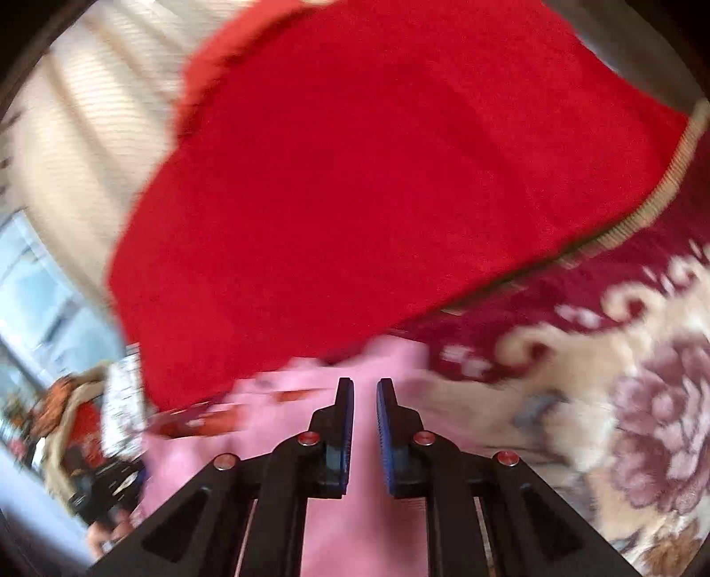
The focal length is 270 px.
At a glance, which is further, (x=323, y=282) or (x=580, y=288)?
(x=323, y=282)

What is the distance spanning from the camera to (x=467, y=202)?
25.2 centimetres

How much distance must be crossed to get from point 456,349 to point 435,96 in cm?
28.9

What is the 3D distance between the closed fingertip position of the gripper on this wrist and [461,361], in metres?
0.112

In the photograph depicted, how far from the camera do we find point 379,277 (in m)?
0.311

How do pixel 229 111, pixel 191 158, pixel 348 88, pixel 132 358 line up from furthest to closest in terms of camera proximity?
pixel 132 358
pixel 191 158
pixel 229 111
pixel 348 88

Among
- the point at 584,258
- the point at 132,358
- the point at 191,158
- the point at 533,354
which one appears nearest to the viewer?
the point at 533,354

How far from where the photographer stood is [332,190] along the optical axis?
311 mm

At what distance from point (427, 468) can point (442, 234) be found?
0.829 ft

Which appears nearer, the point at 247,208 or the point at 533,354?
the point at 533,354

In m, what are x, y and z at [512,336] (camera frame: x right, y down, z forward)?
(0.123, 0.020, 0.193)

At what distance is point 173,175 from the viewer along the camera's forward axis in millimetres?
410

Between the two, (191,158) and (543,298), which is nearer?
(543,298)

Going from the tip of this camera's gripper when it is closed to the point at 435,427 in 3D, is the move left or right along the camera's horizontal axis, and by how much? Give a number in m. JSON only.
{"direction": "right", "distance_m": 0.051}

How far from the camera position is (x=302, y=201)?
0.330 metres

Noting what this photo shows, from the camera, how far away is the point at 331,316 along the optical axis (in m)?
0.347

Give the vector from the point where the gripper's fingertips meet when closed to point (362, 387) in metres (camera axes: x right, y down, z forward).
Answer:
(0.001, 0.026, 0.090)

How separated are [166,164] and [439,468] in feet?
2.221

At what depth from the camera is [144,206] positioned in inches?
18.39

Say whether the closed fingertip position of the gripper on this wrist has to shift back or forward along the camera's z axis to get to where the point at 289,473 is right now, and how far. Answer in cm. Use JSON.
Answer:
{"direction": "back", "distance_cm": 6.9}

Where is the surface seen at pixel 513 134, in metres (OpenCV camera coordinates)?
(0.168, -0.195, 0.215)

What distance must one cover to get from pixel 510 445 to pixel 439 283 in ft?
0.613

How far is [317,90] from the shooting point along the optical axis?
0.919 ft

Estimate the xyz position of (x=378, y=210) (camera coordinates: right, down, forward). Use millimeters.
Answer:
(21, -117, 295)

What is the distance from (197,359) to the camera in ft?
1.558

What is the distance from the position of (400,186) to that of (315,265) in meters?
0.145

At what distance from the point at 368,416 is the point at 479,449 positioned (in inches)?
3.26
